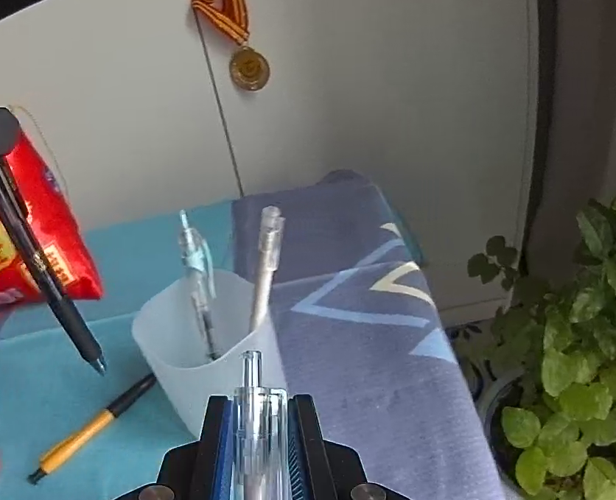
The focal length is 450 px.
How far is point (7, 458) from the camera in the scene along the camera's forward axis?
0.872ft

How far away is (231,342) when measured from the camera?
0.261 meters

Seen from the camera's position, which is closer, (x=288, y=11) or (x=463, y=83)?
(x=288, y=11)

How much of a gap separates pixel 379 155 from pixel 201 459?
701 millimetres

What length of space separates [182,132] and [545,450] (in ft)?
2.189

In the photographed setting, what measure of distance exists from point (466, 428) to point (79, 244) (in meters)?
0.381

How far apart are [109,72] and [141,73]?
50 millimetres

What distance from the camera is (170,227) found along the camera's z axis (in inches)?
19.66

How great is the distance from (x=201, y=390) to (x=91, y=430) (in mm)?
131

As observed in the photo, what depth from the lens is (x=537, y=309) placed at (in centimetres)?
57.1

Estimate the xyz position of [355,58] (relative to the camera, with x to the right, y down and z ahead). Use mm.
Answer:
(77, -290, 644)

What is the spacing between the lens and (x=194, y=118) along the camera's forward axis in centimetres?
66.6

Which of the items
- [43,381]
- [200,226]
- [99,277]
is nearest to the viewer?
[43,381]

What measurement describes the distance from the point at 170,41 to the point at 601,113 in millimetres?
682

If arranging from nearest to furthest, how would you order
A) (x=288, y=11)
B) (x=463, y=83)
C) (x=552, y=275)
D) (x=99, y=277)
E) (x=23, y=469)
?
(x=23, y=469) < (x=99, y=277) < (x=288, y=11) < (x=463, y=83) < (x=552, y=275)

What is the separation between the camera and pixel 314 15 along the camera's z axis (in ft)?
1.966

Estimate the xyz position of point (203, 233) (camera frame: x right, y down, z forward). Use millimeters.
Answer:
(-112, -19, 481)

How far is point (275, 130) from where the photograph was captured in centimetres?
69.7

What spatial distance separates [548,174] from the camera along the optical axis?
32.09 inches

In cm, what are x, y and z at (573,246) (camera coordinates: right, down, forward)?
(51.9, -1.8, 77.8)

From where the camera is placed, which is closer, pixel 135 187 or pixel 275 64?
pixel 275 64

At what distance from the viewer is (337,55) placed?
25.15 inches

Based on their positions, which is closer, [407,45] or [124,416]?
[124,416]
